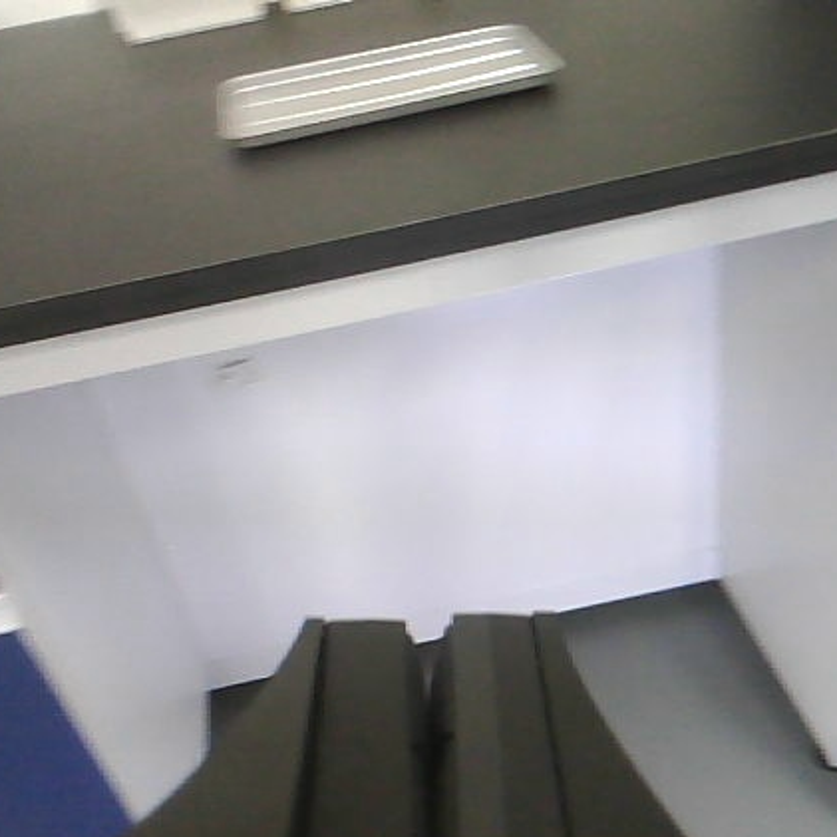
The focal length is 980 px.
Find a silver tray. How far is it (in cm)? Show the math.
Pixel: (283, 104)
Endpoints: (220, 116), (549, 50)
Span in the image = √((549 - 220)² + (116 - 50)²) = 336 px
Real span ≈ 24.5 cm
Distance = focal length · real span / span in the image = 980 · 24.5 / 336 = 71.5 cm
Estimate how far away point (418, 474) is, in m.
1.108
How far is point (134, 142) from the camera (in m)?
0.693
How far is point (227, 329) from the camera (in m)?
0.562
